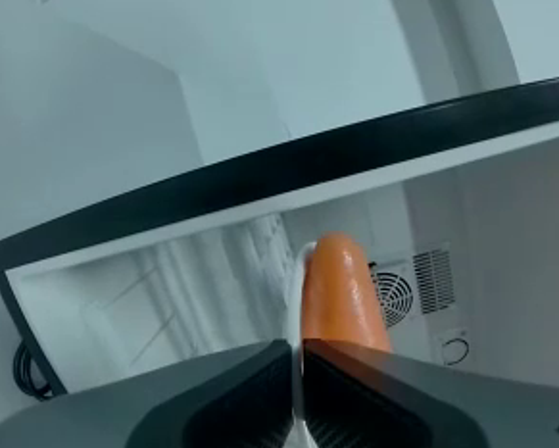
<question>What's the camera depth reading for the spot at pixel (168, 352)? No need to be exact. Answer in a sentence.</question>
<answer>The camera is separated from the spot at pixel (168, 352) by 31 centimeters.</answer>
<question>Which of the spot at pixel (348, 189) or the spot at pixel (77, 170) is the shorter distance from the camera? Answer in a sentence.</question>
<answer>In the depth comparison of the spot at pixel (348, 189) and the spot at pixel (77, 170), the closer one is the spot at pixel (348, 189).</answer>
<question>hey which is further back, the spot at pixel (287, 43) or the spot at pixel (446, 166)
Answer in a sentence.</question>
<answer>Given the spot at pixel (287, 43) and the spot at pixel (446, 166), the farther one from the lens is the spot at pixel (287, 43).</answer>
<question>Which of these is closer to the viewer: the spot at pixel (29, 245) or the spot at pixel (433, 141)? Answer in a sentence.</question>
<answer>Between the spot at pixel (29, 245) and the spot at pixel (433, 141), the lens is nearest to the spot at pixel (433, 141).</answer>
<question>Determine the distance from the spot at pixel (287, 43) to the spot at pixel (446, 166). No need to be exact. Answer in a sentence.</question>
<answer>Taking depth into account, the spot at pixel (287, 43) and the spot at pixel (446, 166) are 64 centimeters apart.</answer>
